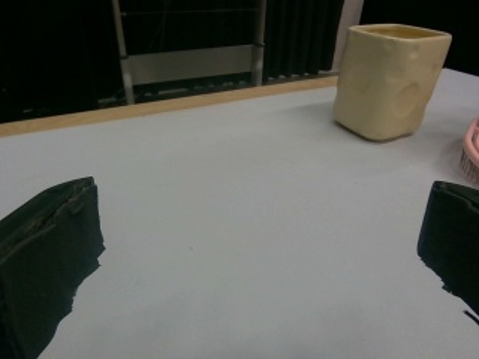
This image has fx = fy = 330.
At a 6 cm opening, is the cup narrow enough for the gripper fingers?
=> Nope.
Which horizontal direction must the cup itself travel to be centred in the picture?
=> Left.
